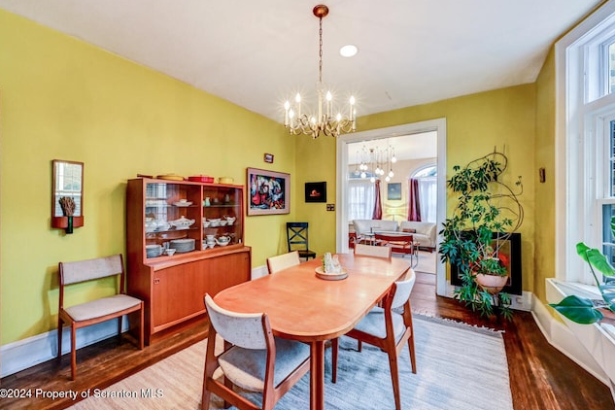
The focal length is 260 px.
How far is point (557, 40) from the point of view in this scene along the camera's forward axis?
223 cm

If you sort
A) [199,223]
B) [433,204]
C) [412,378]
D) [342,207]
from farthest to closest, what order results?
[433,204]
[342,207]
[199,223]
[412,378]

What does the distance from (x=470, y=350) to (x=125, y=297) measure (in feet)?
10.2

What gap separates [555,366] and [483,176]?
2.01 metres

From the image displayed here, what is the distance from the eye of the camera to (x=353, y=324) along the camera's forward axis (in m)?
1.27

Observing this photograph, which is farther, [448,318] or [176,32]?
[448,318]

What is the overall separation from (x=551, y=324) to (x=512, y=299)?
0.80m

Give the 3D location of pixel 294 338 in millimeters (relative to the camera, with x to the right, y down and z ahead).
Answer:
(-56, 587, 1140)

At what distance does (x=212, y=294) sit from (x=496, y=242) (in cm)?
339

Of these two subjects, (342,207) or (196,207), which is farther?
(342,207)

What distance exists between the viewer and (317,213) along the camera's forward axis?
15.1ft

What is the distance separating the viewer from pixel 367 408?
1625 mm

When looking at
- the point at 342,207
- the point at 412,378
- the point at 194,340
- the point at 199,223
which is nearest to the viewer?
the point at 412,378

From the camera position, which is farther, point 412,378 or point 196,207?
point 196,207

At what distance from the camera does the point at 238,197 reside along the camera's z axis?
352 centimetres

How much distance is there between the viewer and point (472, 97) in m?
3.36

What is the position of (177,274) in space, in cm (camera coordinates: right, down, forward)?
(-130, 69, 258)

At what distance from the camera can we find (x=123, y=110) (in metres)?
2.58

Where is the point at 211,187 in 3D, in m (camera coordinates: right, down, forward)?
(-1.17, -0.22, 3.15)

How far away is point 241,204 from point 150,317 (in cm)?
165

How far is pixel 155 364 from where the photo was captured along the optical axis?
2.07 metres

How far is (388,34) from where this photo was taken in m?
2.18

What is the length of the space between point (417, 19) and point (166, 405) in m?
3.26
